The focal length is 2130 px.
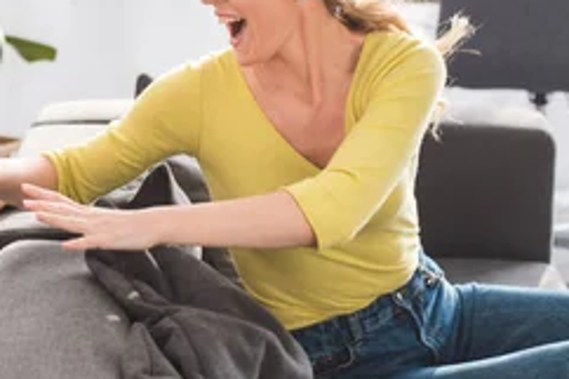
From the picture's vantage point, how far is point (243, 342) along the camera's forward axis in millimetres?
2301

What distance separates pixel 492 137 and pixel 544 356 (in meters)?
1.04

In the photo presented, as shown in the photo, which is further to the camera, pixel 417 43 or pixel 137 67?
pixel 137 67

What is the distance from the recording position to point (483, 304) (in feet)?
8.83

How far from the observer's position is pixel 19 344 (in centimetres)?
215

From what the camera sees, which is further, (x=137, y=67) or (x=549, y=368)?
(x=137, y=67)

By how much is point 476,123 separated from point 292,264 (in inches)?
37.1

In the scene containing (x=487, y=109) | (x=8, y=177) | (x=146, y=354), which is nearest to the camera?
(x=146, y=354)

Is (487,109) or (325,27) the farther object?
(487,109)

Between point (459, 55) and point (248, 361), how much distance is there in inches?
97.9

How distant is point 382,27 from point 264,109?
0.19m

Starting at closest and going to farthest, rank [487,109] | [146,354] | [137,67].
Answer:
[146,354] < [487,109] < [137,67]

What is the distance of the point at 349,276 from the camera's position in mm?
2535

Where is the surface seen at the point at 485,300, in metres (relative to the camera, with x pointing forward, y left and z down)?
(2.70, -0.25, 0.14)

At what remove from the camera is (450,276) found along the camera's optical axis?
3222 millimetres

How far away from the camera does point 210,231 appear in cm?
239

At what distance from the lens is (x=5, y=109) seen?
5576 millimetres

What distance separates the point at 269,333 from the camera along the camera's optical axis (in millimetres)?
2341

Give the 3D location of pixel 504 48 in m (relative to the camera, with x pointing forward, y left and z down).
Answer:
(4.64, -0.48, -0.31)

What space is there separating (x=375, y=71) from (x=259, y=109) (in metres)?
0.15

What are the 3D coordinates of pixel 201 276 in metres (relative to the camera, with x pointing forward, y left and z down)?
(2.40, 0.09, 0.10)

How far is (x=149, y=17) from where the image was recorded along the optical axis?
221 inches

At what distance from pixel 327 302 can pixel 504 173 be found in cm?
89
